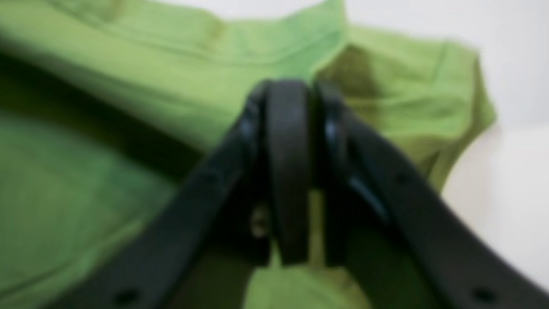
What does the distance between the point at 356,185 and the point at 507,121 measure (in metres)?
0.14

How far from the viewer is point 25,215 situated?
0.492 ft

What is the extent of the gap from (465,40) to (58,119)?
17.8 centimetres

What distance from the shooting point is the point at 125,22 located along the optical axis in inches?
6.43

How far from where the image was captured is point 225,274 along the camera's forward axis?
83 mm

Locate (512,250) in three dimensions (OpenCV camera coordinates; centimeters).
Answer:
(10.2, 4.1, 18.0)

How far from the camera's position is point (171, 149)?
15.7cm

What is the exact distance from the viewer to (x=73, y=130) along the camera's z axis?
157 millimetres

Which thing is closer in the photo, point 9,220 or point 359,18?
point 9,220

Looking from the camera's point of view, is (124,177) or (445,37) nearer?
(124,177)

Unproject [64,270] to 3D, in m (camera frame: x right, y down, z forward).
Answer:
(-0.067, 0.037, 0.146)

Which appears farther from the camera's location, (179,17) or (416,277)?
(179,17)

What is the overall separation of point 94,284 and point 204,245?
0.02 metres

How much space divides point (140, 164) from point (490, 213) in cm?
14.4

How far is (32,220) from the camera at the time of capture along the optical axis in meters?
0.15

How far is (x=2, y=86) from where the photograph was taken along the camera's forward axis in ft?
0.51

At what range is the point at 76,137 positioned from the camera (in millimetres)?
157
